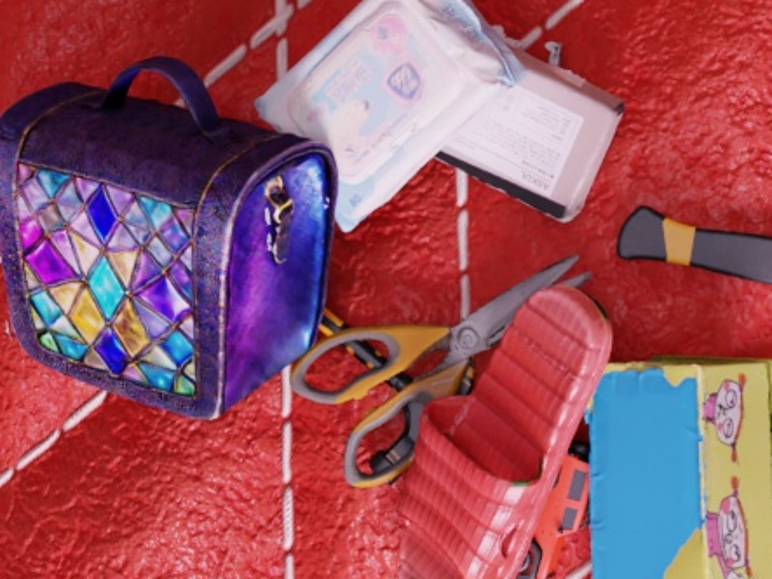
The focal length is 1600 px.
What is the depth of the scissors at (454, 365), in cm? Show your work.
Opposite edges: (574, 256), (355, 487)
Actual size across the line of sight ≈ 22.1 cm
Apparent size = √((574 - 355)² + (487 - 256)²) = 318 px
Depth = focal length × actual size / apparent size = 1600 × 22.1 / 318 = 111.2 cm
